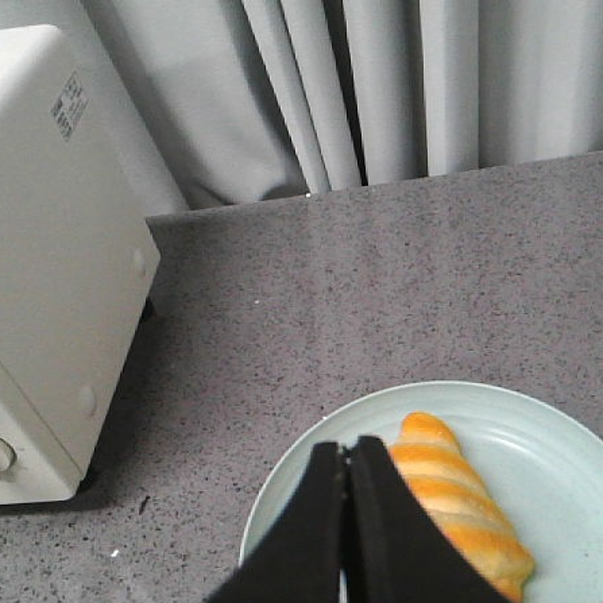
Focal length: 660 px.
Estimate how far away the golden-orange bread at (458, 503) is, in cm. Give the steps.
Real size ≈ 10.7 cm
Opposite edges: (404, 419), (521, 600)
Apparent size = sqrt((521 - 404)^2 + (600 - 419)^2) = 216 px
Distance = focal length * real size / apparent size = 660 * 10.7 / 216 = 32.7 cm
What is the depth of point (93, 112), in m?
0.401
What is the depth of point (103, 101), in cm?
54.1
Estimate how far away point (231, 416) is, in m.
0.415
